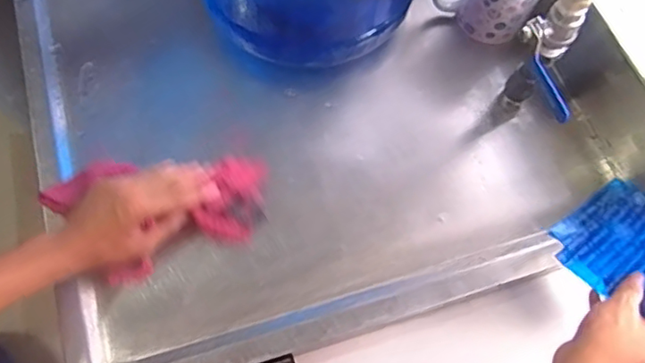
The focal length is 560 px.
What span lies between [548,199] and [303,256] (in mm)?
426

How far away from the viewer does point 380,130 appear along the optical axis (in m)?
0.649

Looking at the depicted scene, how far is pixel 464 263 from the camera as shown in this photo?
0.584 m

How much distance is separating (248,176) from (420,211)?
0.618ft

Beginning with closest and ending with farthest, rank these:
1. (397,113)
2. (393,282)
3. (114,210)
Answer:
(114,210)
(393,282)
(397,113)

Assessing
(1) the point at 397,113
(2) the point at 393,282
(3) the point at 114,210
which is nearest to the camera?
(3) the point at 114,210

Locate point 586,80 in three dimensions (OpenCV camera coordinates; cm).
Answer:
(30.2, -11.7, 66.3)

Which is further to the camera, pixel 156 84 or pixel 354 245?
pixel 156 84

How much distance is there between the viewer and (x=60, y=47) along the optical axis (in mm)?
679

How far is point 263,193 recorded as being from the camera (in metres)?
0.598

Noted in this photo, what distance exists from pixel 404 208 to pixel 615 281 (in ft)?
0.704

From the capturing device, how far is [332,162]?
24.66 inches

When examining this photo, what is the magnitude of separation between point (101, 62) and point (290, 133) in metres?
0.257

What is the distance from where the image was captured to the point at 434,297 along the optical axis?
0.566 m

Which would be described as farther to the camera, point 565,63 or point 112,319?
point 565,63

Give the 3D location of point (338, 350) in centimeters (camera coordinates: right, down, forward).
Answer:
(1.5, 17.4, 58.3)

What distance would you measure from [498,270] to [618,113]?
8.97 inches

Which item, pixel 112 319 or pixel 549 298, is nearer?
pixel 112 319

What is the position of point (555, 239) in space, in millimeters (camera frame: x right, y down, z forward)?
(242, 60, 604)

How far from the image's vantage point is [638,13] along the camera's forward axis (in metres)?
0.576

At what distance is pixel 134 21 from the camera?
27.71 inches

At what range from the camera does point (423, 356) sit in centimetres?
58.2

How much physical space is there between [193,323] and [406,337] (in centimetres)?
22.1
